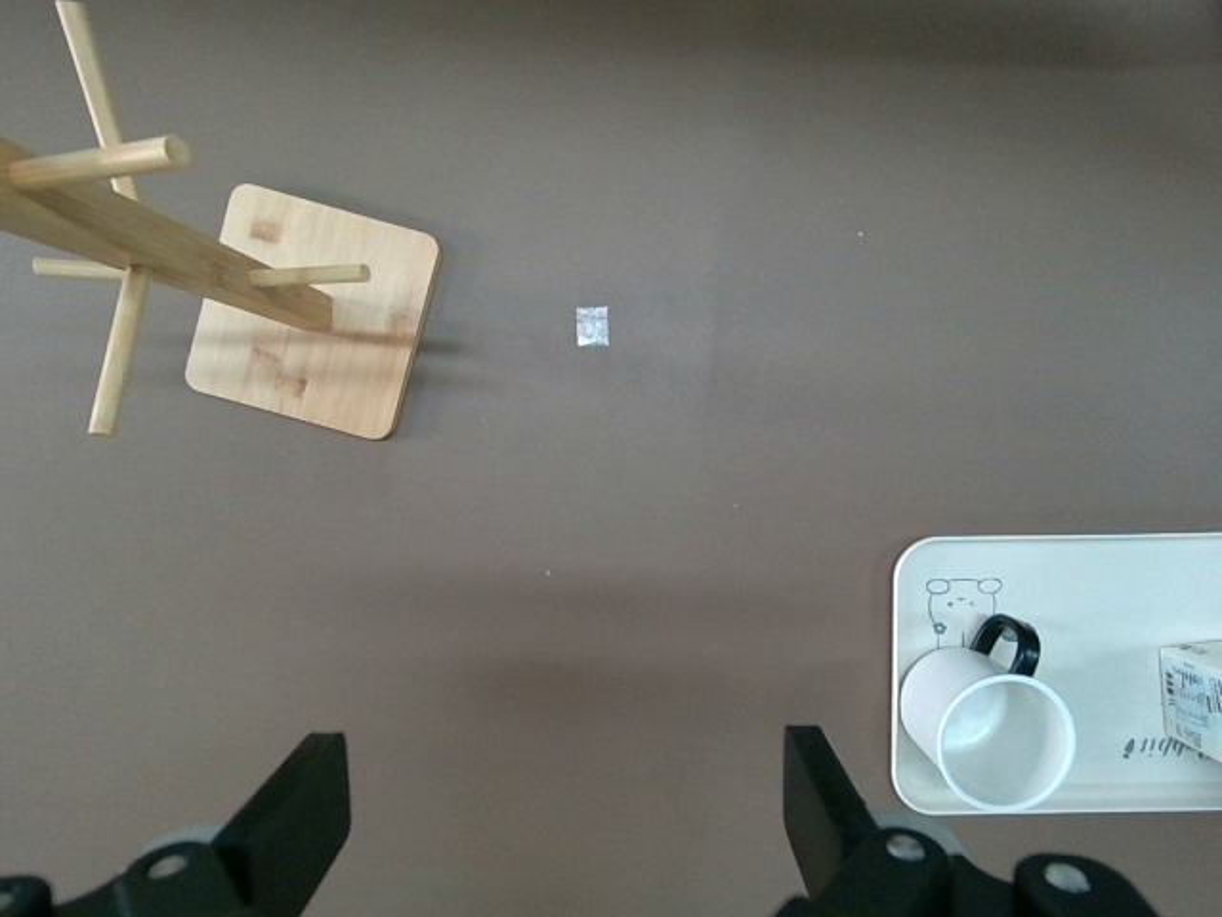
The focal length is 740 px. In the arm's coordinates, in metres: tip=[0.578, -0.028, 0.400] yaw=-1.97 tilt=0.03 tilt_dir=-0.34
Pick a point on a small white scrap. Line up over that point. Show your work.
Small white scrap: at (592, 319)
Going straight down, the gripper lands at: (606, 516)
Gap right in the picture ≈ -0.007 m
Gap up in the picture ≈ 0.150 m
Picture right, in the arm's axes = (cos(yaw), sin(yaw)) = (cos(-1.97), sin(-1.97)) = (-0.389, -0.921)
Picture up, in the arm's axes = (-sin(yaw), cos(yaw)) = (0.921, -0.389)
Move = gap right × picture right + gap up × picture up = -0.007 × (-0.389, -0.921) + 0.150 × (0.921, -0.389) = (0.141, -0.052) m
Goal = tip + move = (0.578, -0.028) + (0.141, -0.052) = (0.719, -0.080) m
Distance to move = √(0.141² + (-0.052)²) = 0.150 m
Lined up to begin with (within 0.02 m)? 0.150 ≥ 0.02, so no
